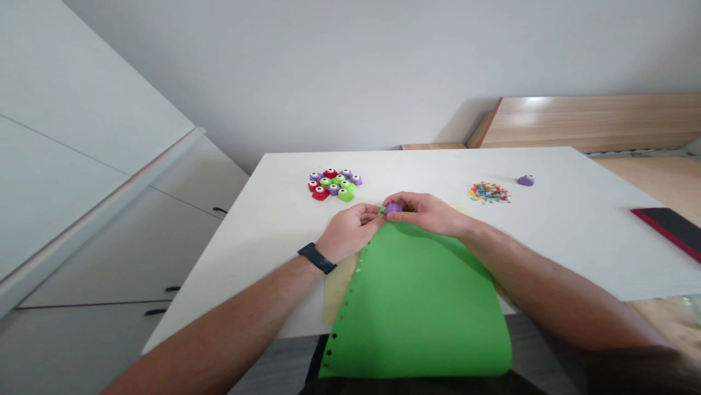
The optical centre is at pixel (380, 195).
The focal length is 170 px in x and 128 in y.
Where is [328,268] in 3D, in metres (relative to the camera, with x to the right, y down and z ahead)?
(-0.072, 0.134, 0.235)

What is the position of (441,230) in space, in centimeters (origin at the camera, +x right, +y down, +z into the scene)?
(8.8, 6.8, 24.7)

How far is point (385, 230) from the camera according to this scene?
0.320 m

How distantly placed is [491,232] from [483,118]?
97.4 cm

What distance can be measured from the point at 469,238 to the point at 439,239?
0.246 feet

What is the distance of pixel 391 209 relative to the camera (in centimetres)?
30.1

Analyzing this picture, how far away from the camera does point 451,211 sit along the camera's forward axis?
10.03 inches

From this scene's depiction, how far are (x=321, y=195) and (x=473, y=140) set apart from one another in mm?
997

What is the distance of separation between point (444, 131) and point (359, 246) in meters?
1.014

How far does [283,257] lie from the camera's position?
0.275 metres

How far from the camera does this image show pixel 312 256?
224 mm

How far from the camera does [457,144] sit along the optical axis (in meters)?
1.095

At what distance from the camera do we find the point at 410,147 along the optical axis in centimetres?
104.6

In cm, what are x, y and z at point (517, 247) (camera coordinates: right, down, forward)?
(18.3, 9.2, 22.6)

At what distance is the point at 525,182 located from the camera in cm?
42.7

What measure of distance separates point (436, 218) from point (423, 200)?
4.2 centimetres

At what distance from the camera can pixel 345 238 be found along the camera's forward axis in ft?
0.792

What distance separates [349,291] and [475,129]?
1126 millimetres
